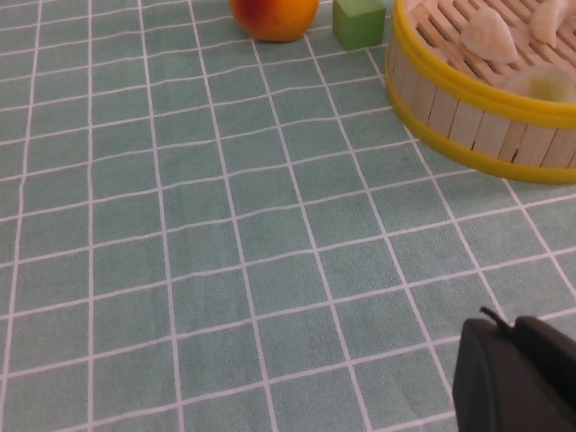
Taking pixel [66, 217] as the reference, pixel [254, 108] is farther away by 5.9 centimeters.
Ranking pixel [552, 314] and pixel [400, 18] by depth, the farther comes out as pixel [400, 18].
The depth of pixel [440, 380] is 29.5 centimeters.
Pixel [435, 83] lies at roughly 36.6 centimeters from the camera.
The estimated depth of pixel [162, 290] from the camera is 34.2 centimeters.
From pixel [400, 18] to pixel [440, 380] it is 24.9 centimeters.
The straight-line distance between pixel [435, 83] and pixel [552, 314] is 16.4 centimeters.
